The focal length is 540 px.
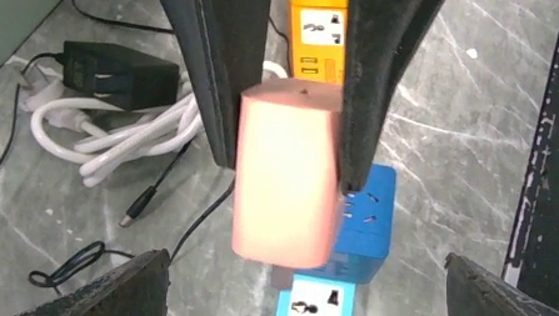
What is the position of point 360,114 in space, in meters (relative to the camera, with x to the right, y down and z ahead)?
(0.018, -0.009, 0.118)

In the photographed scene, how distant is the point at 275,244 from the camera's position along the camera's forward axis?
136mm

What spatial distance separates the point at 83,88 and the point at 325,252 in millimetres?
307

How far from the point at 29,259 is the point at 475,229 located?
324 mm

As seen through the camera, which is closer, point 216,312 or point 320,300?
point 320,300

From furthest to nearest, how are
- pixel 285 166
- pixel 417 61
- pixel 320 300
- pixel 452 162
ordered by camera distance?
pixel 417 61, pixel 452 162, pixel 320 300, pixel 285 166

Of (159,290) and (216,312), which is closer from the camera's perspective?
(159,290)

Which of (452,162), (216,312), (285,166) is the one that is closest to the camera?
(285,166)

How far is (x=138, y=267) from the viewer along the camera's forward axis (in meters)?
0.126

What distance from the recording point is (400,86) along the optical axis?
0.458m

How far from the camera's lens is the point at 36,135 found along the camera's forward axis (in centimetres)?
36.6

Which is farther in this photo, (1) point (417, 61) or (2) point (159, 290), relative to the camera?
(1) point (417, 61)

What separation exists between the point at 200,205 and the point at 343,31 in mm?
179

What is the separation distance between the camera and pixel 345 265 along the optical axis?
320 mm

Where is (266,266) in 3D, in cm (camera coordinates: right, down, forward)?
(-0.8, 7.8, 38.5)

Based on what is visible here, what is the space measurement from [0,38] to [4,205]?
4.84 inches

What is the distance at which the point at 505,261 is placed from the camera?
0.398 meters

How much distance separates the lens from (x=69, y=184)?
40.3cm

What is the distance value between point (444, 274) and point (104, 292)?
0.329 metres

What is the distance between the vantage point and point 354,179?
13.1 centimetres

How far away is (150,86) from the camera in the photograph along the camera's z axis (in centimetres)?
38.1

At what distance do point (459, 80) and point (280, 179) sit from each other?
1.236ft

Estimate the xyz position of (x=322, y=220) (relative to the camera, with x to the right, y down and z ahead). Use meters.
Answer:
(0.011, 0.016, 0.132)
